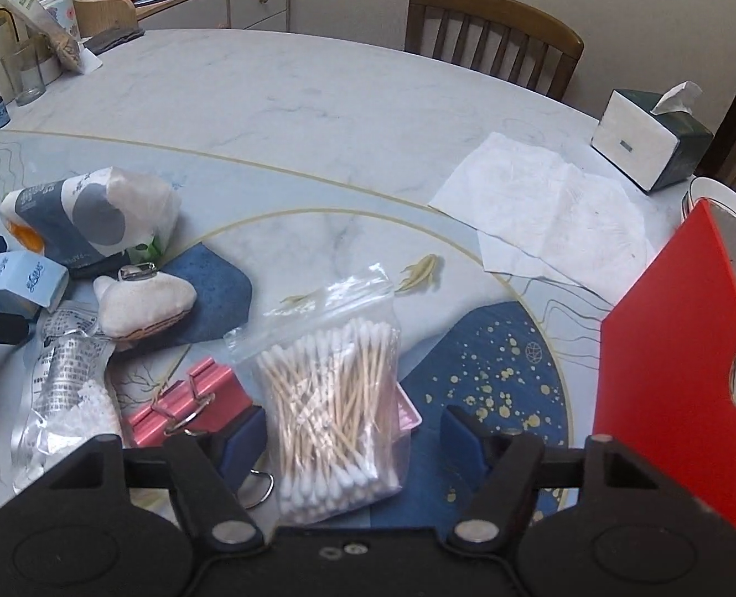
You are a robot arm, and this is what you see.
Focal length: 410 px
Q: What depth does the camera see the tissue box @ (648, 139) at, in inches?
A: 12.1 in
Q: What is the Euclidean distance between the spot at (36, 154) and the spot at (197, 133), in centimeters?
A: 18.1 cm
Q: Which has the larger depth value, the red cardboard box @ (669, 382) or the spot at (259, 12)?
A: the spot at (259, 12)
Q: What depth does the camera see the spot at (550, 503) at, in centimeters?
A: 15.9 cm
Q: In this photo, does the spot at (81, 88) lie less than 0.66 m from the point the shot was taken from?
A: yes
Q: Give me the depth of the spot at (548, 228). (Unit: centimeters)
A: 26.9 cm
